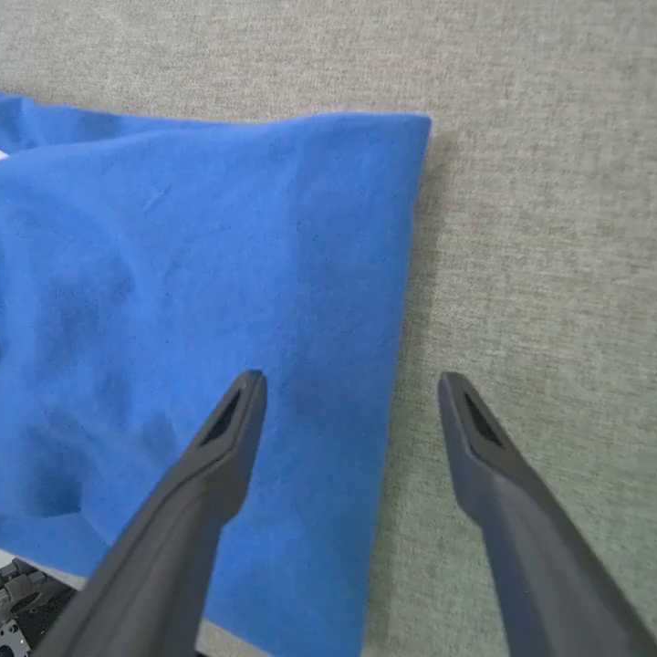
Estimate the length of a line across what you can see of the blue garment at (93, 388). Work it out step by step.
Real size ~ 16.6 cm
Endpoints: (69, 572), (129, 117)
Size in the image = sqrt((129 - 69)**2 + (572 - 117)**2) = 459 px
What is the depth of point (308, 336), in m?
0.127
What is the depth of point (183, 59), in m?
0.168
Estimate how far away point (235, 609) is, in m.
0.135
